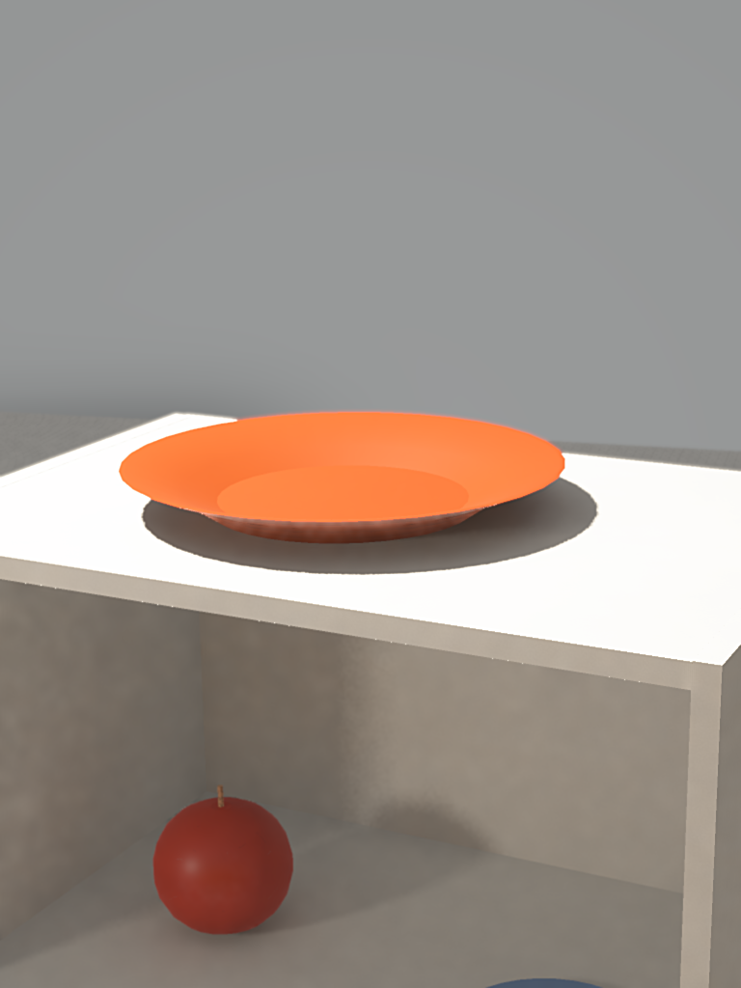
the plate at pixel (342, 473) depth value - 79 centimetres
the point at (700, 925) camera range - 58 centimetres
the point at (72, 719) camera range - 86 centimetres
